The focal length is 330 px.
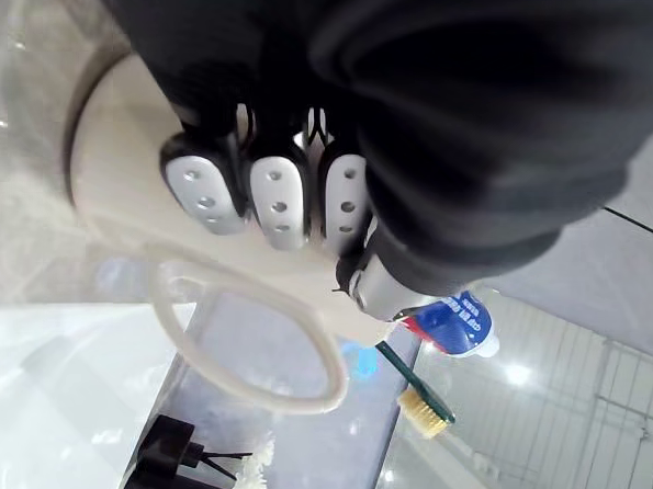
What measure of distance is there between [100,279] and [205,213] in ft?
0.510

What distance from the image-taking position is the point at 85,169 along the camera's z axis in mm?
133

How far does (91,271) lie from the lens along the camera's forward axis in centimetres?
20.8

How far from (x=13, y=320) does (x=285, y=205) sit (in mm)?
239

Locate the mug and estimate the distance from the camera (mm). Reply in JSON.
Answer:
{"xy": [104, 135], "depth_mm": 129}

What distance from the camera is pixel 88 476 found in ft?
0.984

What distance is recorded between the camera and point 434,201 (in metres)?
0.069

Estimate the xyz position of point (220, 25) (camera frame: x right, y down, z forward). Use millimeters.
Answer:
(-20, -41, 65)

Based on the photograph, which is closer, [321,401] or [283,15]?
[283,15]

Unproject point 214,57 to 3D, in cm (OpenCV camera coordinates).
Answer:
(-2.3, -3.8, 7.1)

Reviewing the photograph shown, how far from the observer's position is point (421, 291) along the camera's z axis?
9.0 cm

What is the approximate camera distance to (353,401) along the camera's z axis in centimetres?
48.0

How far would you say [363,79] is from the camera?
0.206 feet

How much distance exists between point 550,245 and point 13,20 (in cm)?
18.0

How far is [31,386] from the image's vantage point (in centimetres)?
28.0

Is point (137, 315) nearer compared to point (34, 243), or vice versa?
point (34, 243)

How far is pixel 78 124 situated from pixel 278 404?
0.534 feet

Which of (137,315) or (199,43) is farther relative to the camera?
(137,315)
